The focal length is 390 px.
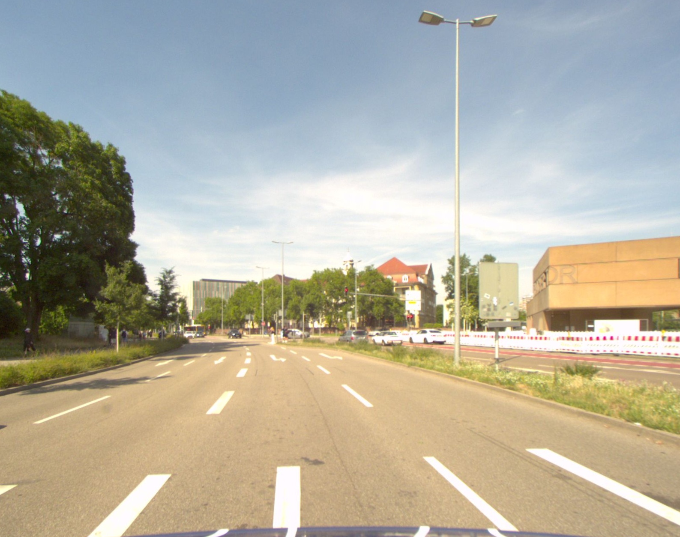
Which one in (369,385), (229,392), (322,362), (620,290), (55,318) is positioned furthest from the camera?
(55,318)

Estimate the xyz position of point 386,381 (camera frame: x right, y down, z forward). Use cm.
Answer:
(134, 347, 1177)

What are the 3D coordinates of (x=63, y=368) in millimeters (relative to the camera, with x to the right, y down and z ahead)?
(-10098, 3541, 12624)

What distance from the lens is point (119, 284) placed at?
19.6m

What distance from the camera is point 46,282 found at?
2403cm

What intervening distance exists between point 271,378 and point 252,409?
16.7ft

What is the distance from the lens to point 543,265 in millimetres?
37067

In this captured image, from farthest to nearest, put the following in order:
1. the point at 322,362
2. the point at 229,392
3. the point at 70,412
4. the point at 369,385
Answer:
the point at 322,362, the point at 369,385, the point at 229,392, the point at 70,412

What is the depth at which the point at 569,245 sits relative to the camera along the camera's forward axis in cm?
3217

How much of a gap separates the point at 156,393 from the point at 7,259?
2196 cm

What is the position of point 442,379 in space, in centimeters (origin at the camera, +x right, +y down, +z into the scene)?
(288, 323, 1134)

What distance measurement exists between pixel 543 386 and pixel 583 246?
25794mm

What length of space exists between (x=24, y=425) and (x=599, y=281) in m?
34.7

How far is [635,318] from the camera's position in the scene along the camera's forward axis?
3332 centimetres

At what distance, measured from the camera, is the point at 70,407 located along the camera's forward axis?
314 inches

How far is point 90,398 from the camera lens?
30.2ft

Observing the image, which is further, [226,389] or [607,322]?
[607,322]

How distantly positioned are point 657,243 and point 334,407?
3138 cm

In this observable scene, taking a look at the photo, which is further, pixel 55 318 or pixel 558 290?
pixel 55 318

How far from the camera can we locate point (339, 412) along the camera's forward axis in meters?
7.34

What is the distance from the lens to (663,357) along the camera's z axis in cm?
1933

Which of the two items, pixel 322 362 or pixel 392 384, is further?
pixel 322 362

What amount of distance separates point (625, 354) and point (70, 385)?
25.3 m
